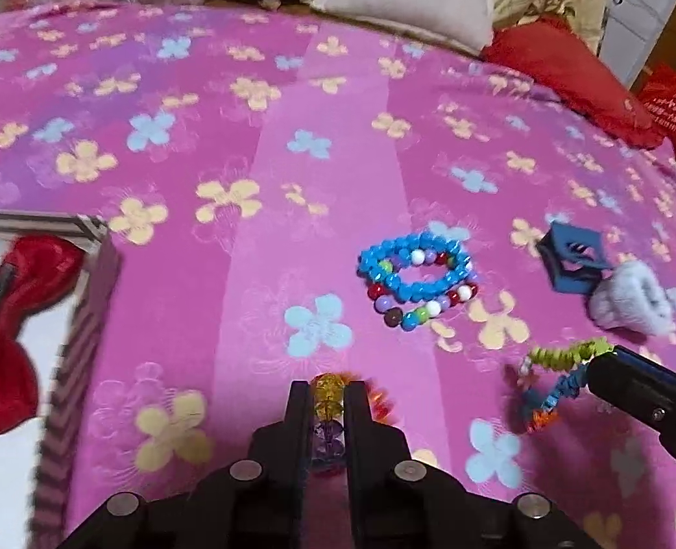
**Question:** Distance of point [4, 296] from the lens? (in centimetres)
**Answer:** 15 centimetres

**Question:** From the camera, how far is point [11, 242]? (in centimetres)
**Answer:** 17 centimetres

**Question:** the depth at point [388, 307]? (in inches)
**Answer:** 9 inches

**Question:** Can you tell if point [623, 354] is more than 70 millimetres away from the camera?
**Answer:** yep

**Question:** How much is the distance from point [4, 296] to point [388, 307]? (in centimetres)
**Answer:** 21 centimetres

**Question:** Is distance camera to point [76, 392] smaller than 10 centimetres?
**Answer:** nope

